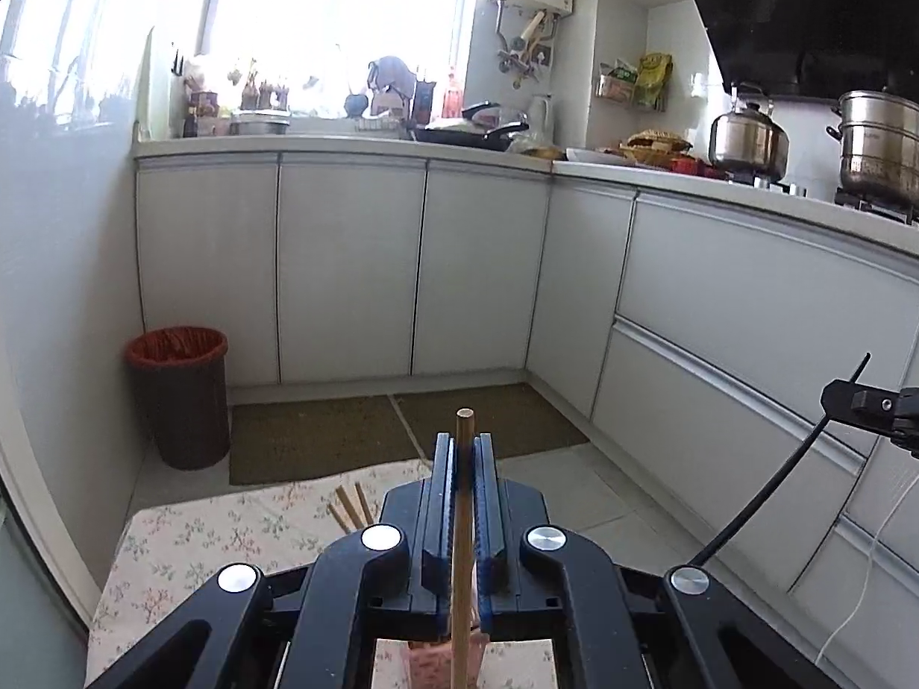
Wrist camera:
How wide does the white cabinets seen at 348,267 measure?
Something like 15.3 inches.
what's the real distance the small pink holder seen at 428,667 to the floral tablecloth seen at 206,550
It's about 12.8 inches.
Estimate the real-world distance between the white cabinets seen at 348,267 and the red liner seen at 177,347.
Somewhere around 20.2 inches.
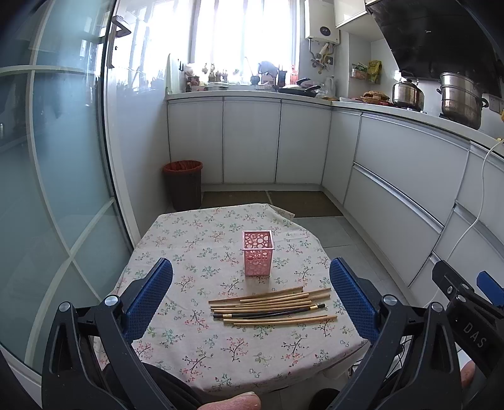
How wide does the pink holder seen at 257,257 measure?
Something like 2.7 inches.
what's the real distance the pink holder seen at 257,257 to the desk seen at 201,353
It's about 10.2 inches.
